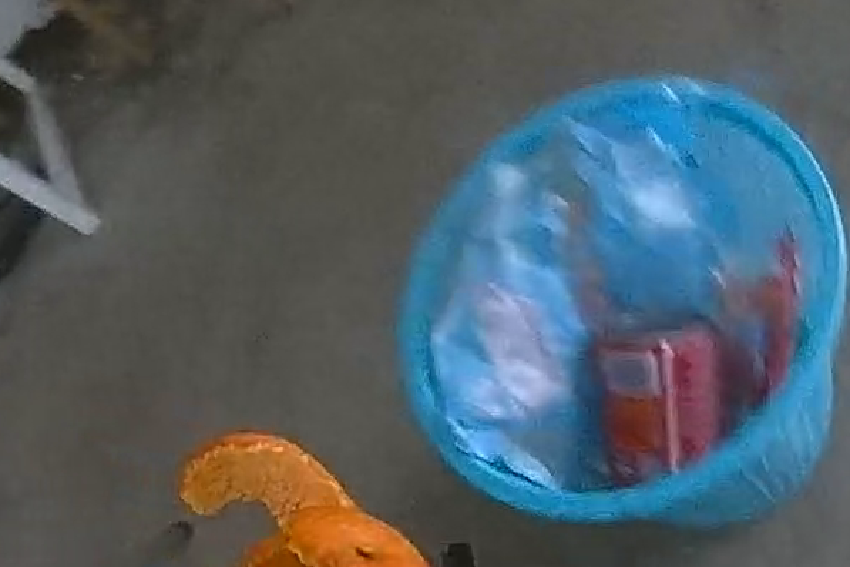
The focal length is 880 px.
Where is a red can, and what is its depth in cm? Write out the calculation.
Location: (665, 375)
Opposite edges: (602, 411), (723, 394)
Apparent size = √((723 − 602)² + (411 − 394)²) = 122 px
Actual size ≈ 6.7 cm
Distance from the camera = focal length × actual size ÷ apparent size = 880 × 6.7 ÷ 122 = 48.3 cm
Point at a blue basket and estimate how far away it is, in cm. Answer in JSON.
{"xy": [752, 150], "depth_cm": 41.5}
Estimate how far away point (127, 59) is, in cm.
143.4
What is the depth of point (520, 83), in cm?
83.3
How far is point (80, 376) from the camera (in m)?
1.132
